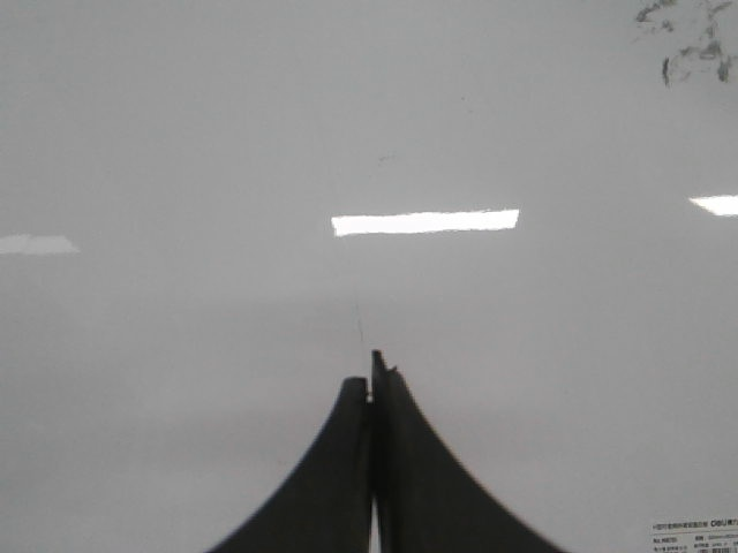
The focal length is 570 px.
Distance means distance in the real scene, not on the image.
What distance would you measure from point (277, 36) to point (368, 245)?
12.8 centimetres

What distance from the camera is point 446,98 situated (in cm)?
31.8

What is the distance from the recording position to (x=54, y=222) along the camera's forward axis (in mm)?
327

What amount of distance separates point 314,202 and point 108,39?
5.80 inches

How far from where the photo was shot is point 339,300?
32.1 cm

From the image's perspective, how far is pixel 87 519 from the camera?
0.328 meters

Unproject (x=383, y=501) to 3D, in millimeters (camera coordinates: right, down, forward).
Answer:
(3, 39, 94)

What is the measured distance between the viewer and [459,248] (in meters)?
0.319

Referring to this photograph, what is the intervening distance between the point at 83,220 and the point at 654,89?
32.8cm

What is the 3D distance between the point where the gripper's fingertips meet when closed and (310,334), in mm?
209

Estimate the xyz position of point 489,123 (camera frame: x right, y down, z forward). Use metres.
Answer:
(0.069, -0.078, 0.318)

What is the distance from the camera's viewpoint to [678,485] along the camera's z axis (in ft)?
1.045

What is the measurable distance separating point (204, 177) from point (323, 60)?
0.094m

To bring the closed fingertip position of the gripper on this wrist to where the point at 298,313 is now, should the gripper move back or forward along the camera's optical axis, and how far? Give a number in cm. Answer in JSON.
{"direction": "forward", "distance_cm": 20.6}

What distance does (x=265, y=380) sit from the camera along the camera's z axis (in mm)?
323

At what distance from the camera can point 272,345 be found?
12.71 inches

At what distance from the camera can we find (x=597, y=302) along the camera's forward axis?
1.043 ft

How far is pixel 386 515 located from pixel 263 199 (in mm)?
257

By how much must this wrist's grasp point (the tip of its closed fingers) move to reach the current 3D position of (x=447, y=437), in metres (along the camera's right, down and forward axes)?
(0.043, 0.066, 0.204)

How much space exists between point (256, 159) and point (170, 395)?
143 mm

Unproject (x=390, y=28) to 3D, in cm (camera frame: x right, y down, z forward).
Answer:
(1.4, -13.1, 31.8)

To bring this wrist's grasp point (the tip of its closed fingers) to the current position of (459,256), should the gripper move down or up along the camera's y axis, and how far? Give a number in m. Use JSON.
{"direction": "up", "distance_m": 0.036}
